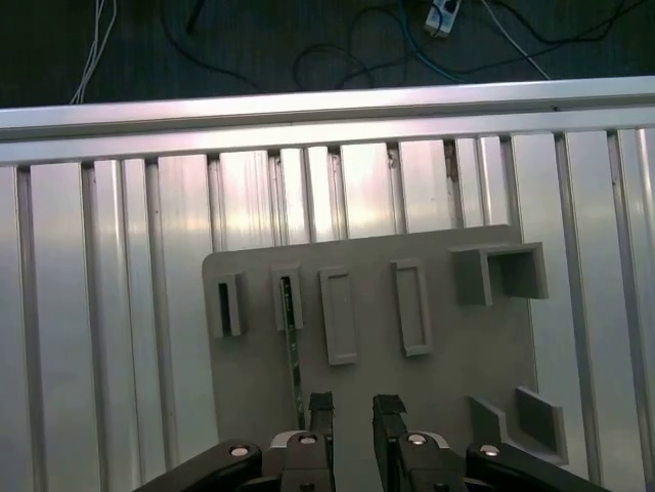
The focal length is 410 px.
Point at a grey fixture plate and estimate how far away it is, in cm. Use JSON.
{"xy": [455, 353], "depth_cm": 26.1}
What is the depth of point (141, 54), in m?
1.088
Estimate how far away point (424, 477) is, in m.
0.094
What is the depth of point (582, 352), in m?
0.275
